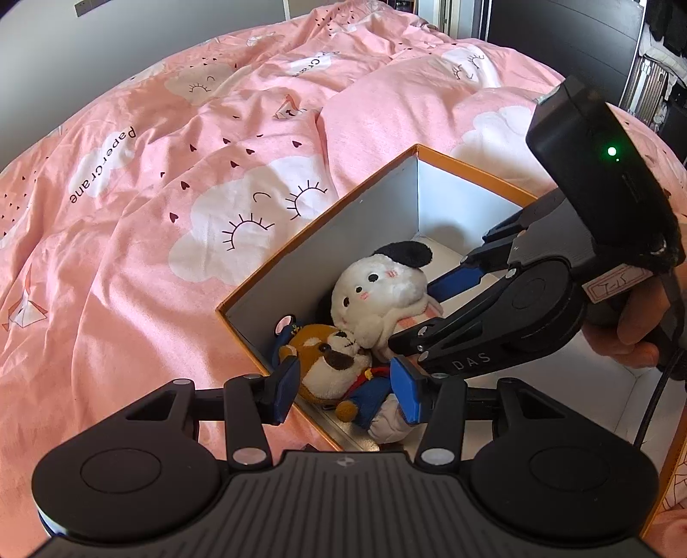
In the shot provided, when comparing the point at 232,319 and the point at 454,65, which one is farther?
the point at 454,65

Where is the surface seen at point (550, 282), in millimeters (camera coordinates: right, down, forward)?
(83, -3, 112)

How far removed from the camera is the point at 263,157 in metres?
0.404

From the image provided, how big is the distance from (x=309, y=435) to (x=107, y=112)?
0.671 metres

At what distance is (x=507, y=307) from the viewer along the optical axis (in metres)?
0.126

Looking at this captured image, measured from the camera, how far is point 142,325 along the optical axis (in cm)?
26.5

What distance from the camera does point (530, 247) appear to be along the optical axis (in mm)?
142

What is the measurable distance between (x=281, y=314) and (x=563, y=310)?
193 mm

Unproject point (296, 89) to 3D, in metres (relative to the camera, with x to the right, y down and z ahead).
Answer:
(-0.095, -0.388, 0.533)

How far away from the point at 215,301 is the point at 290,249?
116 millimetres

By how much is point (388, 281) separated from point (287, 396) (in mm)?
138

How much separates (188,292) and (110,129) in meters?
0.429

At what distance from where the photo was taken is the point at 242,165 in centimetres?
39.0

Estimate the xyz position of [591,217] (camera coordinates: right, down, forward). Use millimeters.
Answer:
(86, -25, 86)

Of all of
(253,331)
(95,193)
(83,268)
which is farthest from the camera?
(95,193)

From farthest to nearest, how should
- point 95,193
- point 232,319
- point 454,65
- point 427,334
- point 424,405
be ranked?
point 454,65
point 95,193
point 232,319
point 427,334
point 424,405

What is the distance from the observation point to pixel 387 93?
37.0 centimetres

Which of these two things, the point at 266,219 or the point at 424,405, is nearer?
the point at 424,405

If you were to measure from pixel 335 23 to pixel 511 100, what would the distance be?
0.855m

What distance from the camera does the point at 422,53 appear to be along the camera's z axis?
51.8 centimetres

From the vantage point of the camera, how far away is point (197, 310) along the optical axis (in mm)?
275

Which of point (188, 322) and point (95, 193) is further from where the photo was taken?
point (95, 193)

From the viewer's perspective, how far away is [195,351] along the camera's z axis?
25.0cm
